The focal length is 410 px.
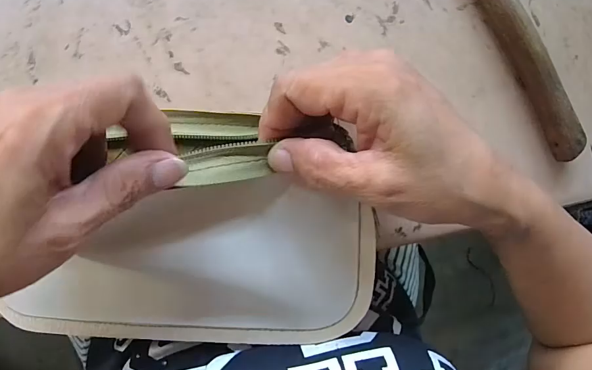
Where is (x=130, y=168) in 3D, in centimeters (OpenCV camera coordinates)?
(-5.6, -0.7, 13.1)

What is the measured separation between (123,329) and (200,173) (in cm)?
11.4

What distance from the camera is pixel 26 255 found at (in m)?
0.10

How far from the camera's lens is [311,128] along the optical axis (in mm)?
181

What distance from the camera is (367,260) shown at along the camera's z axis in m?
0.21

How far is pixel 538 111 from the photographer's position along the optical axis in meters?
0.24

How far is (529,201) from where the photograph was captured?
16.0 centimetres

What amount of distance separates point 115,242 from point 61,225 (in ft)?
0.22

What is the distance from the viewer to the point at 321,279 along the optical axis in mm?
208

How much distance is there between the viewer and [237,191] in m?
0.18

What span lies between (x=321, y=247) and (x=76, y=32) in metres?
0.18

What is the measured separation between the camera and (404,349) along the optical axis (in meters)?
0.21

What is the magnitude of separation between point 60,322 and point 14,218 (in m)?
0.13

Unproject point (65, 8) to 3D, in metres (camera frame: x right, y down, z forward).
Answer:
(-0.122, -0.106, 0.185)

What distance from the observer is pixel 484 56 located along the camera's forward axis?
0.24 metres

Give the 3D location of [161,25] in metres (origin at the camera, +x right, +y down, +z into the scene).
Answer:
(-0.068, -0.089, 0.198)
